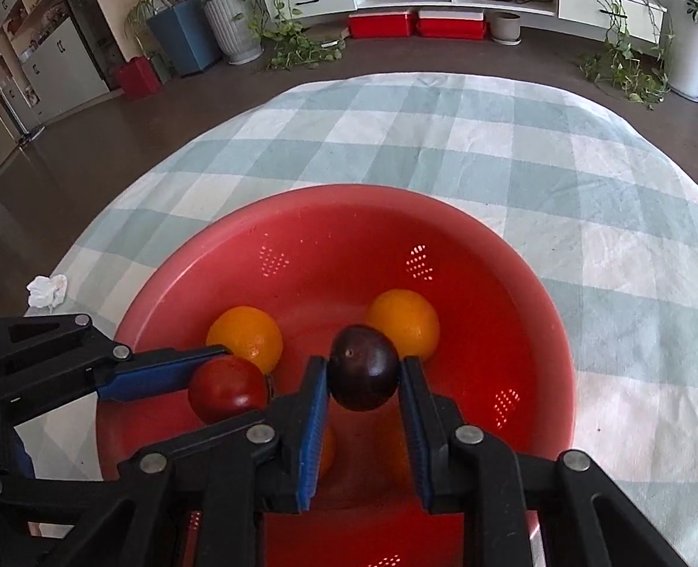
What's the depth of point (587, 46) in this frame? Roughly is fine. -> Approximately 1.3 meters.
Distance from camera to point (497, 216): does it exceed 0.53 meters? (Y/N) -> N.
Point (172, 66) and point (497, 216): distance? Roughly is fine. -> Approximately 2.9 meters.
Is point (235, 91) further away from the camera than point (389, 67)? (Y/N) -> Y.
